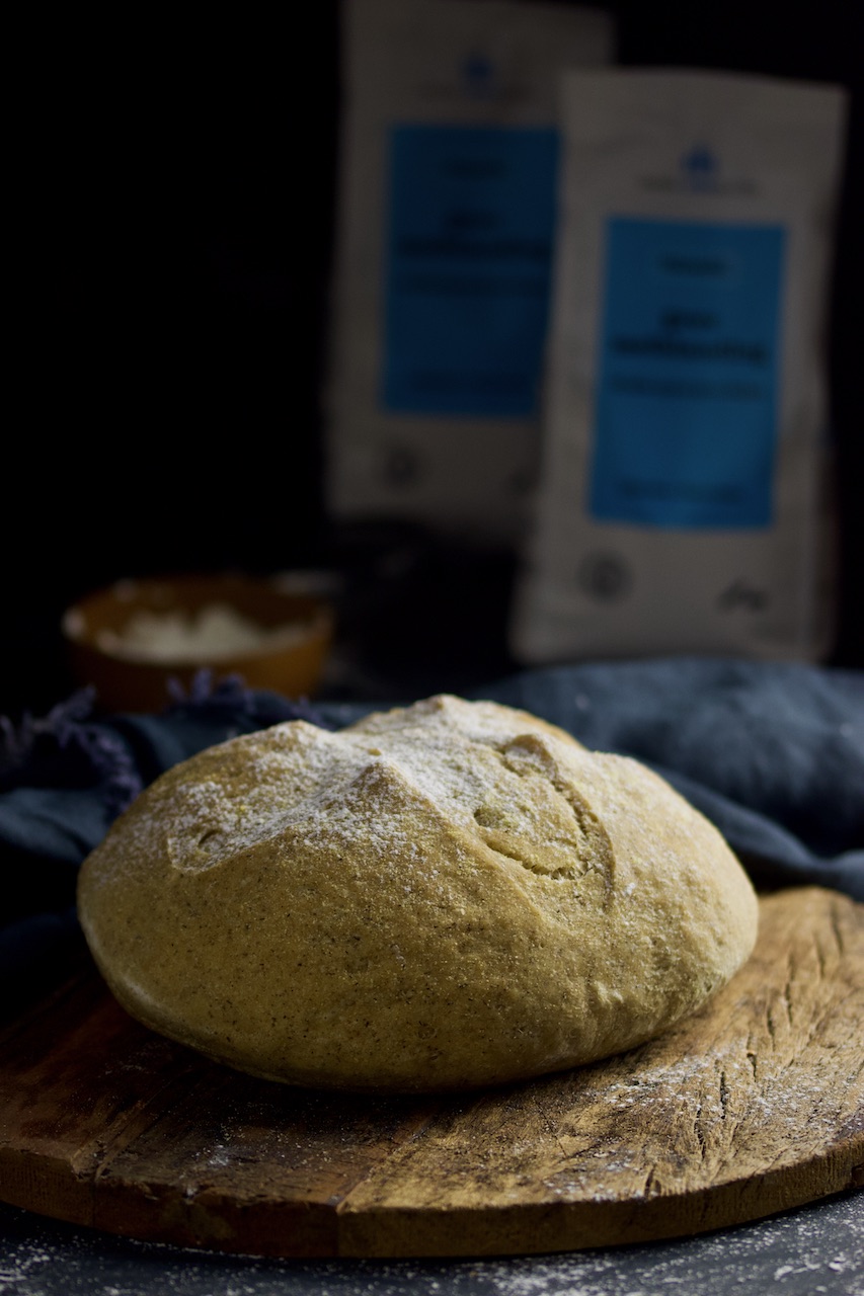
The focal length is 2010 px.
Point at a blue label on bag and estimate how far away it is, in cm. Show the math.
Location: (688, 374)
Endpoints: (680, 527), (698, 223)
Span in pixels = √((698 − 680)² + (527 − 223)²) = 305 px
Actual span ≈ 13.6 cm
Distance = focal length × actual span / span in pixels = 2010 × 13.6 / 305 = 89.6 cm
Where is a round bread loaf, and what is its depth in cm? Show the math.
Location: (415, 903)
Endpoints: (78, 903), (753, 898)
Span in pixels = √((753 − 78)² + (903 − 898)²) = 675 px
Actual span ≈ 20.5 cm
Distance = focal length × actual span / span in pixels = 2010 × 20.5 / 675 = 61.0 cm
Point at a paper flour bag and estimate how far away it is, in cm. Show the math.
Location: (688, 370)
Endpoints: (666, 649), (708, 74)
Span in pixels = √((708 − 666)² + (649 − 74)²) = 577 px
Actual span ≈ 25.8 cm
Distance = focal length × actual span / span in pixels = 2010 × 25.8 / 577 = 89.9 cm
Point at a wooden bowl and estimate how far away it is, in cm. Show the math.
Location: (194, 637)
Endpoints: (68, 642), (332, 632)
Span in pixels = √((332 − 68)² + (642 − 632)²) = 264 px
Actual span ≈ 11.5 cm
Distance = focal length × actual span / span in pixels = 2010 × 11.5 / 264 = 87.6 cm
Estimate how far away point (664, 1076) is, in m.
0.612
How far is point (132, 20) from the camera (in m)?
0.922
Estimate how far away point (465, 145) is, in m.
0.950
